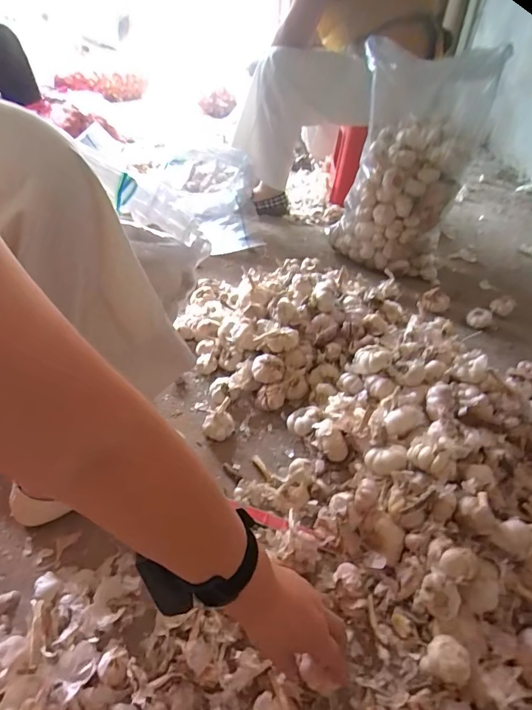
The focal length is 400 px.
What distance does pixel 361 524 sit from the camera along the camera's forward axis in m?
0.550

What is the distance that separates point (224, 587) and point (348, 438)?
13.96 inches

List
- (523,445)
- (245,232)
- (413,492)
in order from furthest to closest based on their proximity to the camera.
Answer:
(245,232)
(523,445)
(413,492)

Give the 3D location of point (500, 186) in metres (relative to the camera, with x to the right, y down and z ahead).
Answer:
(1.076, -0.775, 1.850)

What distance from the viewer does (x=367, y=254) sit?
1.130m

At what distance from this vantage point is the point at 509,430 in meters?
0.647

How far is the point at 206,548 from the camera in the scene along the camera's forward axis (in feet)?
0.982

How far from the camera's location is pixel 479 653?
1.446ft

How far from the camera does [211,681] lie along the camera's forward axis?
0.426 m

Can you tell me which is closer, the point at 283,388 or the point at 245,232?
the point at 283,388

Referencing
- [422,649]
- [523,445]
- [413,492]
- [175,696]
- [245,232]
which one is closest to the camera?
[175,696]

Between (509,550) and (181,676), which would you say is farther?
(509,550)

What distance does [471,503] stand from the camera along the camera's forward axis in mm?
500

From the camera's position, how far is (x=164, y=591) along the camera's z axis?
0.355 m

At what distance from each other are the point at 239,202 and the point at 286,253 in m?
0.299

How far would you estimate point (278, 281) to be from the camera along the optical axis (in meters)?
0.913

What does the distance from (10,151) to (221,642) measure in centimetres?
51.6

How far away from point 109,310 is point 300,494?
1.262 ft

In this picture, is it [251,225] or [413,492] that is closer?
[413,492]

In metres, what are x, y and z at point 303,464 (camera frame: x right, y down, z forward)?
(0.059, 0.170, 0.624)

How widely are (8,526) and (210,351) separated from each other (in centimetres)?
42.8

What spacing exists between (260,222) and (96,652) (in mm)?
1239

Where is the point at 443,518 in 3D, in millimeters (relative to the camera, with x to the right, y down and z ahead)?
(223, 206, 507)
